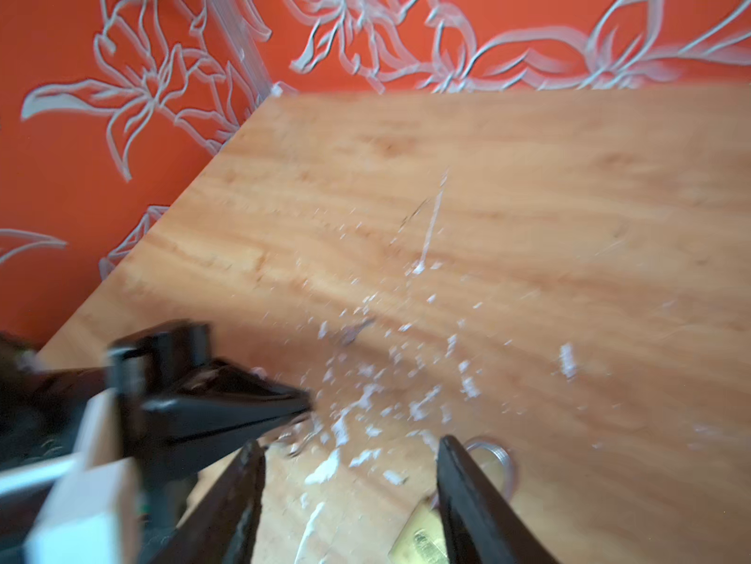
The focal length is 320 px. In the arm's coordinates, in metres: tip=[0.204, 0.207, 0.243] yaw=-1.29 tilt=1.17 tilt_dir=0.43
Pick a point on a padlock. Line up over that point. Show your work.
Padlock: pixel (420, 545)
Spot straight below the gripper: (436, 509)
Gap right in the picture: about -0.014 m
Gap up in the picture: about -0.022 m
Picture right, in the arm's axes = (cos(yaw), sin(yaw)) = (cos(-1.29), sin(-1.29)) = (0.277, -0.961)
Picture up, in the arm's axes = (-sin(yaw), cos(yaw)) = (0.961, 0.277)
Move = gap right * picture right + gap up * picture up = -0.014 * (0.277, -0.961) + (-0.022) * (0.961, 0.277) = (-0.025, 0.007) m
Target = tip + move = (0.204, 0.207) + (-0.025, 0.007) = (0.179, 0.214) m
Length of the move = sqrt((-0.025)^2 + 0.007^2) = 0.026 m
Lined up before moving (within 0.02 m)? 0.026 >= 0.02, so no
